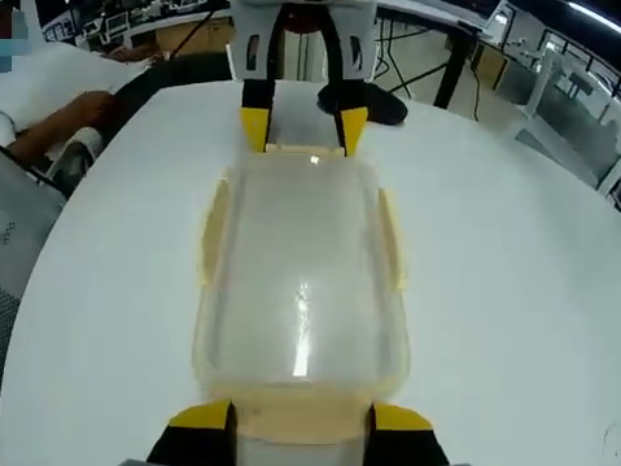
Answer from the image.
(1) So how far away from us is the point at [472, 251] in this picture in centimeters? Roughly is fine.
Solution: 19 centimeters
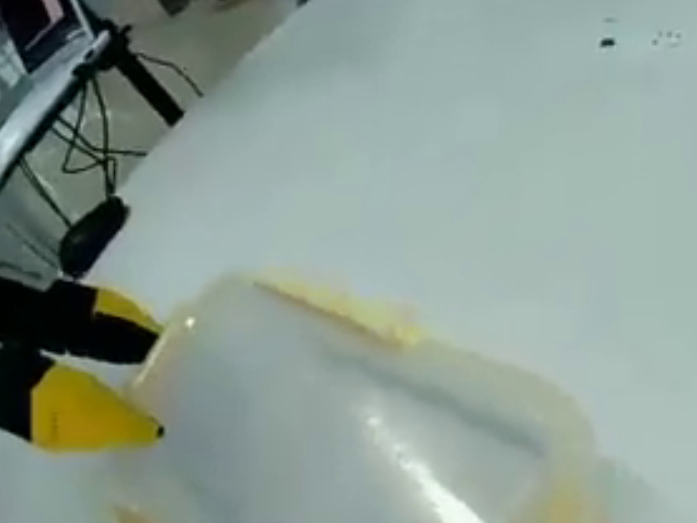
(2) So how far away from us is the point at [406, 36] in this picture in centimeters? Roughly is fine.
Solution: 44 centimeters
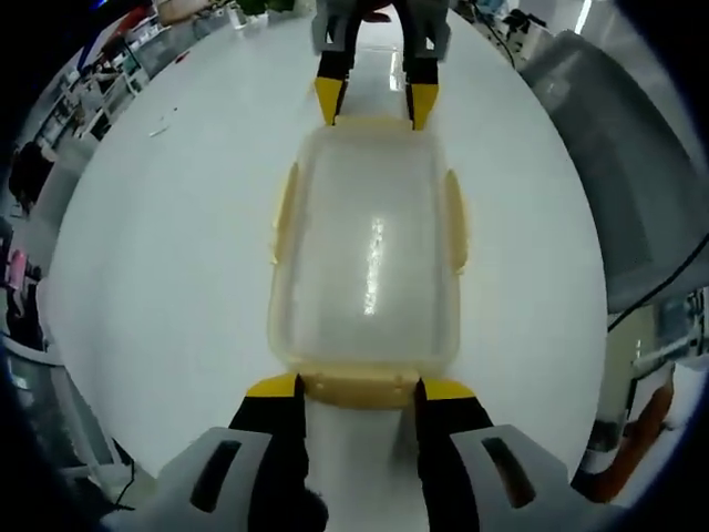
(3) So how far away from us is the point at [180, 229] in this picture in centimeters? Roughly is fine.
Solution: 16 centimeters
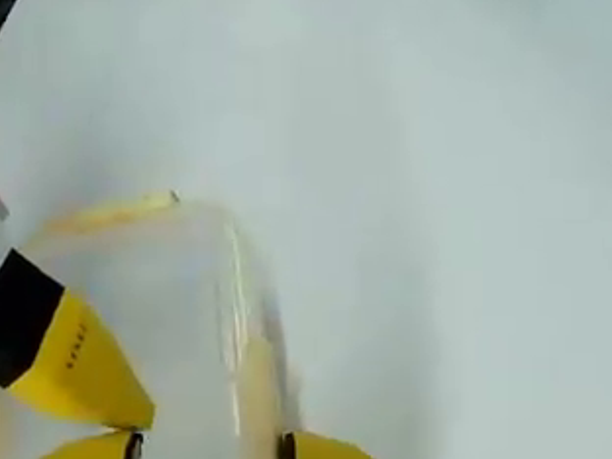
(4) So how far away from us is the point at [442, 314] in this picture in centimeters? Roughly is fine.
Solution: 20 centimeters
